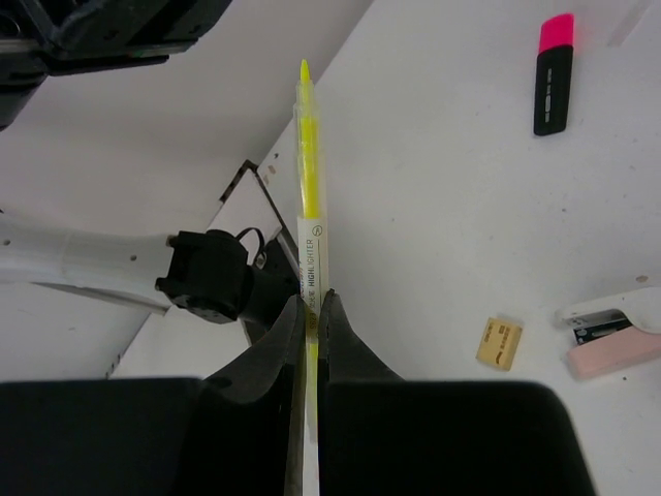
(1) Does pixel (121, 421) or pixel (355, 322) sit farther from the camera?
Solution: pixel (355, 322)
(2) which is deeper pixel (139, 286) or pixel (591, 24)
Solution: pixel (139, 286)
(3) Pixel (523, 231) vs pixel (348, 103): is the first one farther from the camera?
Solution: Nope.
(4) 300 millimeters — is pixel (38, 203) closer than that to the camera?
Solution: Nope.
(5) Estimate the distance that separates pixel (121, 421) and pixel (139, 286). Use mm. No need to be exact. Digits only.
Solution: 406
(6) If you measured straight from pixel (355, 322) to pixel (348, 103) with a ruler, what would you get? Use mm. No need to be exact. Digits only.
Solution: 308
